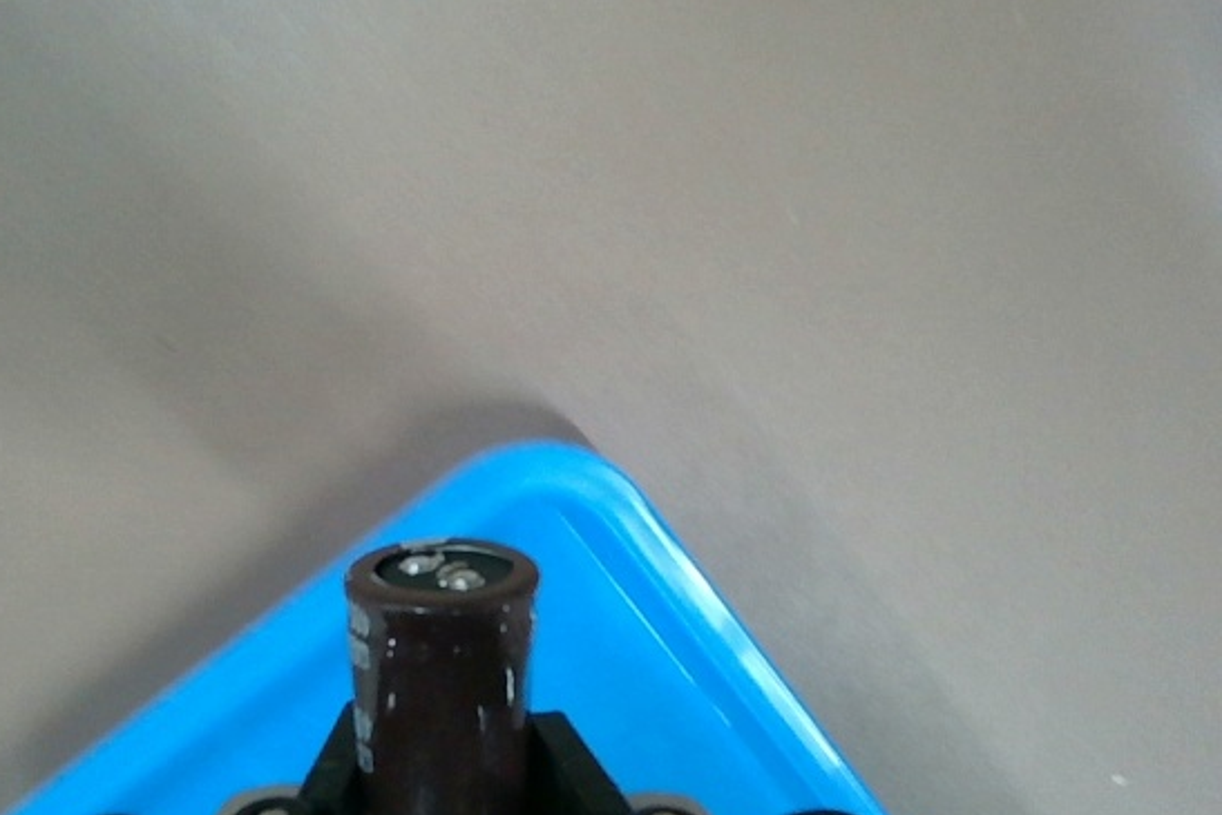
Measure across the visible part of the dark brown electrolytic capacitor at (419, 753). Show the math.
True size: about 2.5 cm
Endpoints: (358, 753), (526, 753)
Size in the image = 526 - 358 = 168 px
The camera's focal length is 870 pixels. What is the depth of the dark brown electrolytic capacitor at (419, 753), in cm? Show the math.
Distance = focal length * true size / size in the image = 870 * 2.5 / 168 = 12.9 cm
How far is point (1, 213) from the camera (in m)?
0.25
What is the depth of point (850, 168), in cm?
25.9
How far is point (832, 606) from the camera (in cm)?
28.6
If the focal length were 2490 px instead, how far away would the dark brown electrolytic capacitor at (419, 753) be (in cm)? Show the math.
Distance = focal length * true size / size in the image = 2490 * 2.5 / 168 = 37.1 cm
